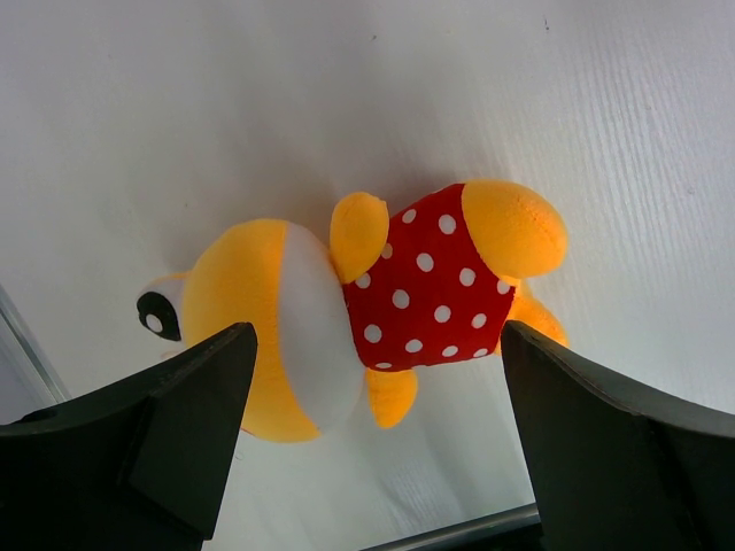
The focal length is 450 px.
Tell me the distance from the camera to the red polka-dot dress at <419, 293>.
A: 19.4cm
B: 34.8cm
C: 10.8cm
Answer: A
Could you check which is nearer to the camera, the spot at <365, 199> or the spot at <509, 48>?
A: the spot at <365, 199>
B: the spot at <509, 48>
Answer: A
Depth estimate for the spot at <393, 114>, please.
A: 14.4cm
B: 23.5cm
Answer: B
Tell me: the spot at <373, 231> or the spot at <647, 272>, which is nearer the camera?
A: the spot at <373, 231>
B: the spot at <647, 272>
Answer: A
does the spot at <453, 103> sit closer to the lens than the spot at <117, 405> does
A: No
B: Yes
Answer: A
